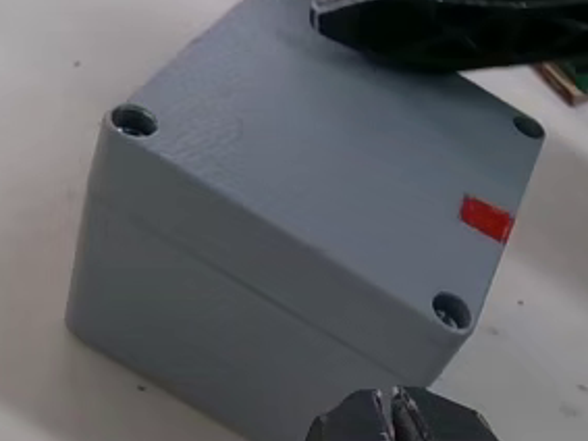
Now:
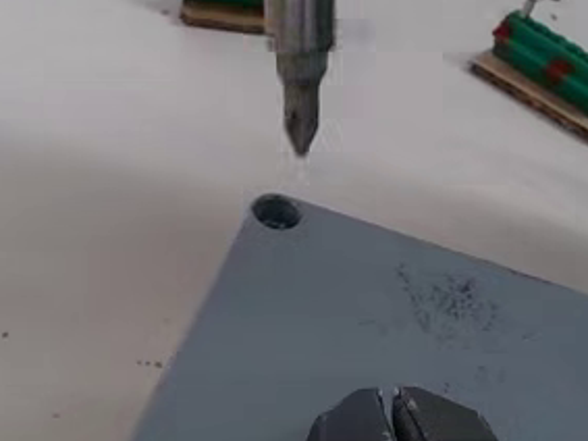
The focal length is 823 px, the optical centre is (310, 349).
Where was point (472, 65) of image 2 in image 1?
hidden
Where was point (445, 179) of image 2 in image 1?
hidden
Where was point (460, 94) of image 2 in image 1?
hidden
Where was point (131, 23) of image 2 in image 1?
out of view
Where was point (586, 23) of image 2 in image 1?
out of view
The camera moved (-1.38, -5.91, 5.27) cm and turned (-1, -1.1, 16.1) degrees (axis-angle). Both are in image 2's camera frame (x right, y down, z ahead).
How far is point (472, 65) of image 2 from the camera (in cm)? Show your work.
Match in image 1: hidden, so can't triangulate
Depth ≈ 27.0 cm
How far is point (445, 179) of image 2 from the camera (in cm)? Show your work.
Match in image 1: hidden, so can't triangulate
Depth ≈ 23.3 cm
